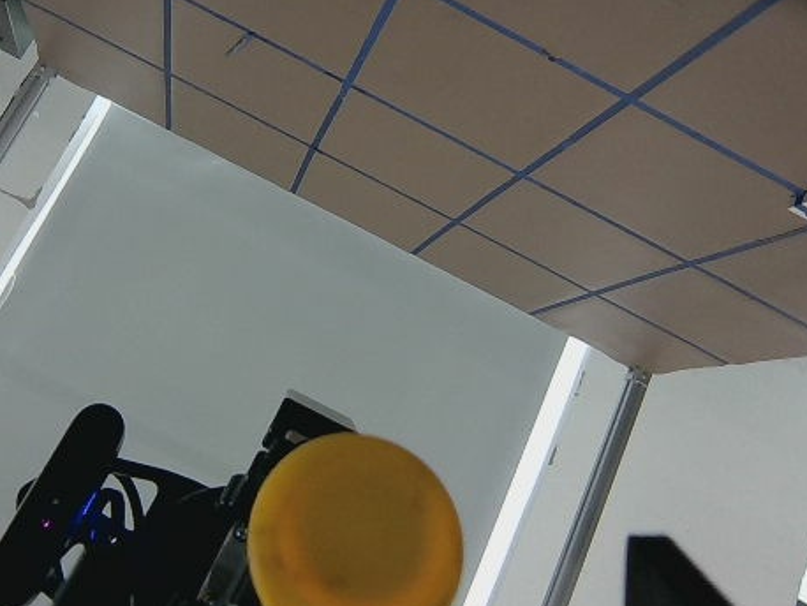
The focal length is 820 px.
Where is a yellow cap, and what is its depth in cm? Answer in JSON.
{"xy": [353, 520], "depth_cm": 20.9}
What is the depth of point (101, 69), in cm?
129.8
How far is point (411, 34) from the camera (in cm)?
82.6
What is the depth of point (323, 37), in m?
0.91
